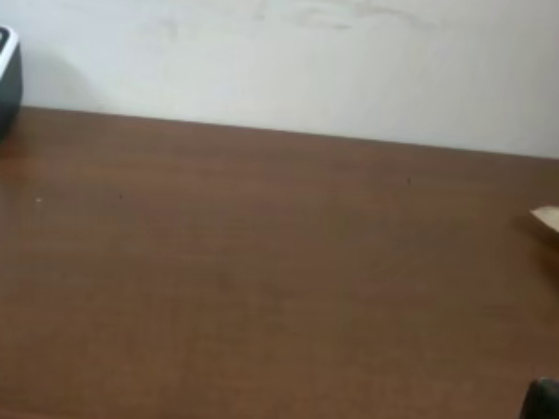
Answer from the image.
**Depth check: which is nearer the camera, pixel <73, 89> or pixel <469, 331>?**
Pixel <469, 331>.

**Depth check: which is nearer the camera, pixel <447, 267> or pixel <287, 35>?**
Pixel <447, 267>.

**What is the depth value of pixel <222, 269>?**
41.0 centimeters.

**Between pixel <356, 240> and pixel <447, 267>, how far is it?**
6.9 centimeters.

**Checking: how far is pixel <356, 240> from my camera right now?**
46.3 centimeters.

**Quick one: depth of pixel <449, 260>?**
45.3 centimeters.

